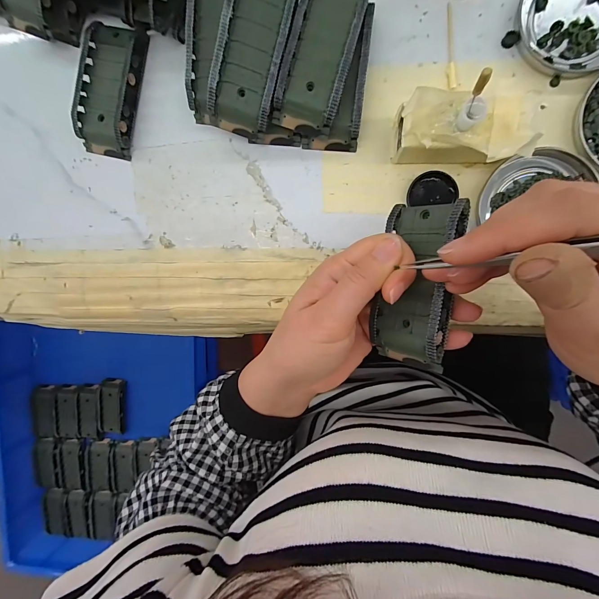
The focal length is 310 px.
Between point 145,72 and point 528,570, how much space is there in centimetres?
40.8

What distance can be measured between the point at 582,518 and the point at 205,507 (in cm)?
24.6

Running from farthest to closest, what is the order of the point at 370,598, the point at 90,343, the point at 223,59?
the point at 90,343
the point at 223,59
the point at 370,598

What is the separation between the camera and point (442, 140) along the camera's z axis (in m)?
0.199

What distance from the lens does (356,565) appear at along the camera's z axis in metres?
0.143

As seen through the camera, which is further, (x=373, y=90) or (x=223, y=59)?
(x=373, y=90)

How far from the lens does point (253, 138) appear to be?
9.38 inches

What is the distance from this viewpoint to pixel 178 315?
0.871 ft

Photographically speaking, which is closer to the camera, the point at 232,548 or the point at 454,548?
the point at 454,548

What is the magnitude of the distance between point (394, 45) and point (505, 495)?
1.002ft

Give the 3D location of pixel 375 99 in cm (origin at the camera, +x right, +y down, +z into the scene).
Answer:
(5.8, -15.2, 23.3)

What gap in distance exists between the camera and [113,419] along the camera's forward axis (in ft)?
1.823

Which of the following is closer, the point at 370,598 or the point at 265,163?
the point at 370,598

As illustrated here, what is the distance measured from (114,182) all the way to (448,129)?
26.7 centimetres

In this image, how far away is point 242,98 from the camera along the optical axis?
219mm

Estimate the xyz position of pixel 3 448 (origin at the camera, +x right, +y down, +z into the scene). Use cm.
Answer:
(-50.1, 25.2, 51.7)

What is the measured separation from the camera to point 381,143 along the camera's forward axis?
0.235 metres

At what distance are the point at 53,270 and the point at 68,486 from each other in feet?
1.715

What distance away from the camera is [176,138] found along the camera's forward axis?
0.840ft

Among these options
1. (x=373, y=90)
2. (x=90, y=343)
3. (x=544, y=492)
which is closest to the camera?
(x=544, y=492)

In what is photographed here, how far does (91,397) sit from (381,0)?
671 mm

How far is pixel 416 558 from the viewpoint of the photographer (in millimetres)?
146

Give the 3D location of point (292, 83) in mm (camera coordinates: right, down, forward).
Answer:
(-5, -150, 212)
